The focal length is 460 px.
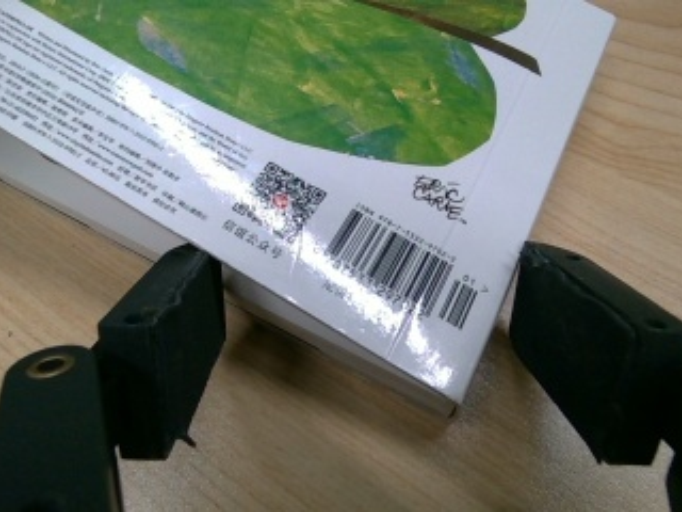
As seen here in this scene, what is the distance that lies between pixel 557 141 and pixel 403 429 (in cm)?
7.1

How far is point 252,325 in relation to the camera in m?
0.111

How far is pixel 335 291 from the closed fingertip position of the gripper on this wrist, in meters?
0.029

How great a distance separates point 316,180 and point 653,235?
8.9cm

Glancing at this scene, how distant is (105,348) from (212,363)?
0.025 metres

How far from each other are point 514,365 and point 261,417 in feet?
0.187

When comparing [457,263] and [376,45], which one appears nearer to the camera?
[457,263]

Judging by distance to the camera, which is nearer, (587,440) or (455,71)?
(587,440)

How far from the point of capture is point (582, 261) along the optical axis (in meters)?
0.083

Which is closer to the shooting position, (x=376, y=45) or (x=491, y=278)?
(x=491, y=278)

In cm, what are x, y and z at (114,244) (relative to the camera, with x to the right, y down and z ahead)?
(-6.1, -0.3, 12.3)

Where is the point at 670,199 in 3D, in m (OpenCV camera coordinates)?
(0.088, -0.015, 0.125)

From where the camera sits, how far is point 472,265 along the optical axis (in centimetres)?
8.7

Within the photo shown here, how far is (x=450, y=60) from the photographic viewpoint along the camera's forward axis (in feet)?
0.358

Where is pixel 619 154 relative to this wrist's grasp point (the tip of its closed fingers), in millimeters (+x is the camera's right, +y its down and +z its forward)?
(73, -35, 20)

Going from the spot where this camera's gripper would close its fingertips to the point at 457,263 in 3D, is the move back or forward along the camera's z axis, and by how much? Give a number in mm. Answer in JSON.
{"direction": "back", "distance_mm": 25}

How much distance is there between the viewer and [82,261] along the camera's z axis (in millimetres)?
121

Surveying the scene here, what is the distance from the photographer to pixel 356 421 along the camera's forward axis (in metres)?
0.099

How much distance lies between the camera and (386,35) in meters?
0.111

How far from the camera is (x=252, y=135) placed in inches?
3.68

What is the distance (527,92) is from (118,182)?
9.1 cm

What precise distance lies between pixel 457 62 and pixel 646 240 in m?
0.066

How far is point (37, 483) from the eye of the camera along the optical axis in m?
0.045

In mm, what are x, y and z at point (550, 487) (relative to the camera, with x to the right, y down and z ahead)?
(41, 45, 92)

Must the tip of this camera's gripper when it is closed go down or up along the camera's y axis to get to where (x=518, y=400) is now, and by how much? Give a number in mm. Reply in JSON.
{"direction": "down", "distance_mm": 24}
